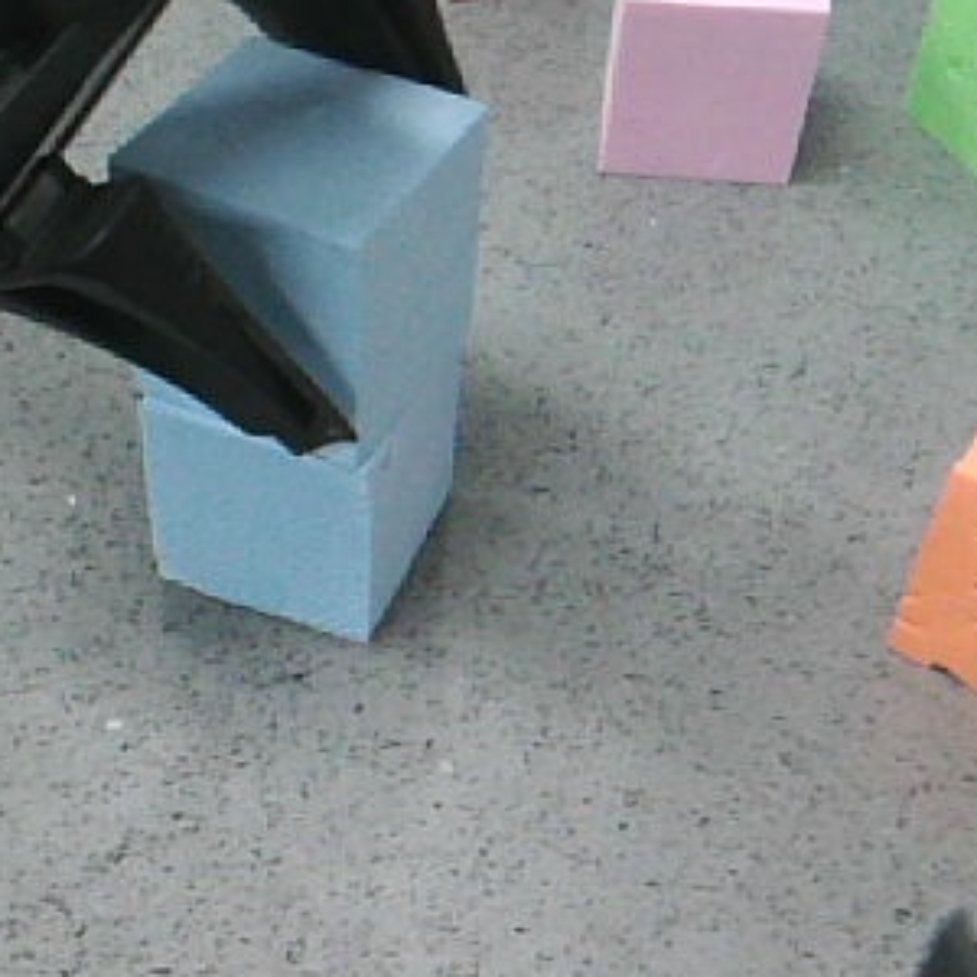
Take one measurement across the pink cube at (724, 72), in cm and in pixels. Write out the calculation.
True span ≈ 6.3 cm
Edges: (609, 65), (814, 78)
Span in pixels = √((814 − 609)² + (78 − 65)²) = 205 px
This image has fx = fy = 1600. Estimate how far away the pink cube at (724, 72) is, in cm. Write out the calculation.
Depth = focal length × true span ÷ span in pixels = 1600 × 6.3 ÷ 205 = 49.2 cm
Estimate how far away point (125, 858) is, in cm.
36.5
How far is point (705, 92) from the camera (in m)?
0.51
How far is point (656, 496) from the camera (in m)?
0.44
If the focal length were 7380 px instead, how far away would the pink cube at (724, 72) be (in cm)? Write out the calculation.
Depth = focal length × true span ÷ span in pixels = 7380 × 6.3 ÷ 205 = 226.8 cm
